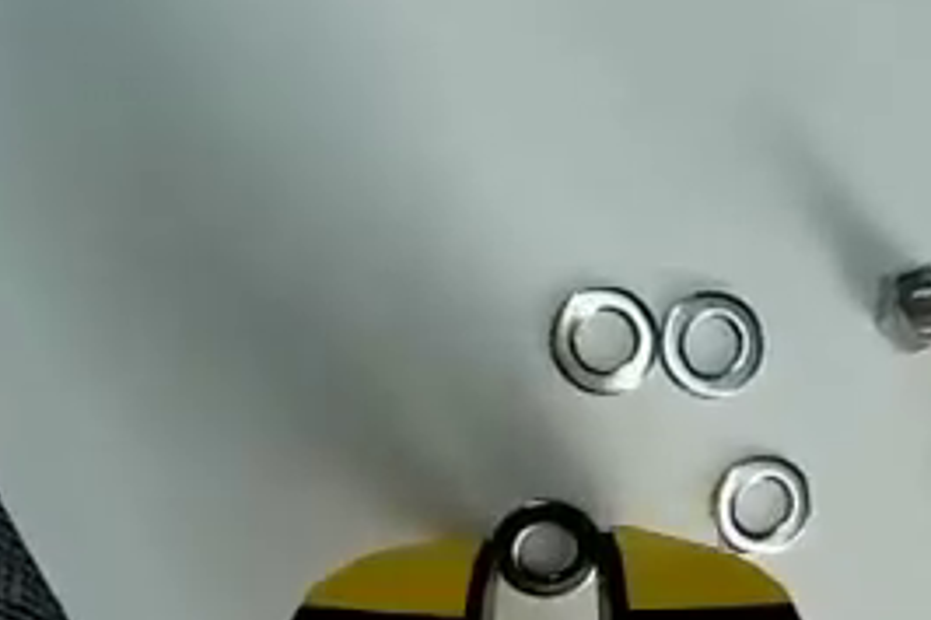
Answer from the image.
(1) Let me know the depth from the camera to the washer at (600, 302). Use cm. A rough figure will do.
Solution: Around 13 centimeters.
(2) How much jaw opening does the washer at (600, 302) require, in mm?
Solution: Best guess: 19 millimeters.
